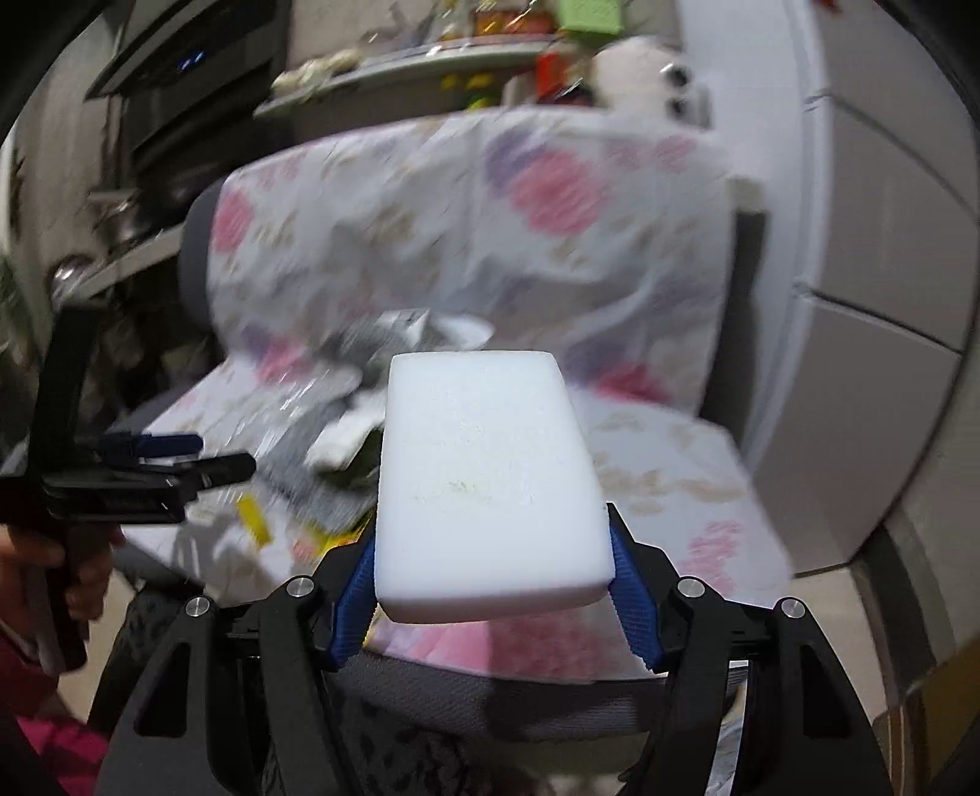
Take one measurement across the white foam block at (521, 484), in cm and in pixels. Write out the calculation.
True span ≈ 6.5 cm
Endpoints: (380, 489), (598, 482)
Apparent span = √((598 - 380)² + (489 - 482)²) = 218 px
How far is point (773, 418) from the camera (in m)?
0.42
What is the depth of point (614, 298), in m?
0.40
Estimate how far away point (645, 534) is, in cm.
24.8
